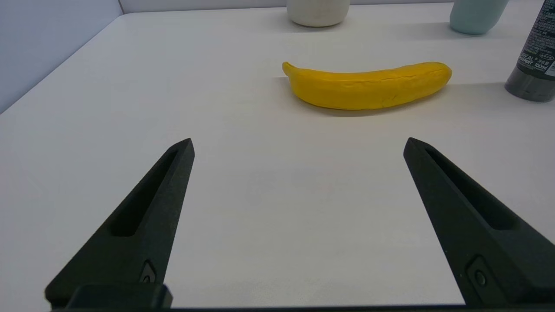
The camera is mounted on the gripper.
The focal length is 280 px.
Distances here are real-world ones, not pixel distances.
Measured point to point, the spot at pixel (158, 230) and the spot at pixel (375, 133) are 23.2 centimetres apart.
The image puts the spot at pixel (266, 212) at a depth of 21.1 centimetres.
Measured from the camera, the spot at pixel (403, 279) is 17.2 centimetres away.
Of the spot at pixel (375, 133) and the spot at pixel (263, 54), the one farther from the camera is the spot at pixel (263, 54).
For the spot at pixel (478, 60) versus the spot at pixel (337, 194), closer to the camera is the spot at pixel (337, 194).
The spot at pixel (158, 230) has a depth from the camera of 8.3 centimetres.
